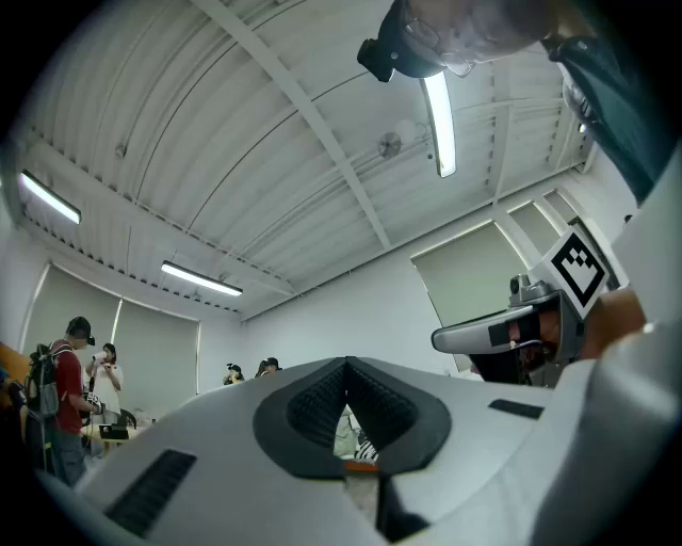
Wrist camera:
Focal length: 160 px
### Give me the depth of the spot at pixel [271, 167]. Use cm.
Approximately 117.0cm.

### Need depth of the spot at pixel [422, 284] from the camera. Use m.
Approximately 2.038m.

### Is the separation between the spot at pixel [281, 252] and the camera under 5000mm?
Yes.

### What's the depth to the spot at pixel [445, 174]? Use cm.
Approximately 119.6cm.

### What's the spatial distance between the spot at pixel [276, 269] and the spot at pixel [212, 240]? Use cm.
Approximately 102.8cm.

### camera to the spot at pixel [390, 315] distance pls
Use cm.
Approximately 210.3cm.

